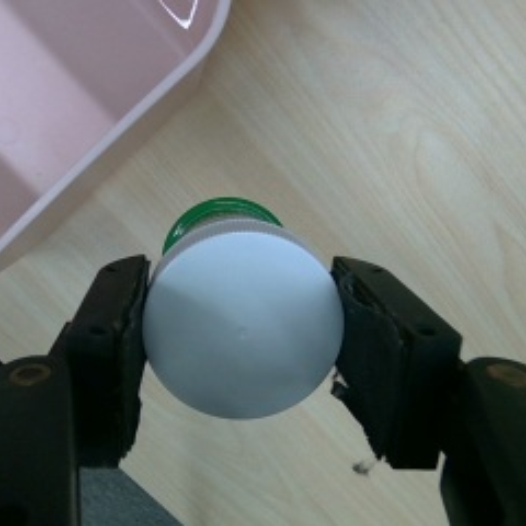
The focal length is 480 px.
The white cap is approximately 3.8 cm in width.
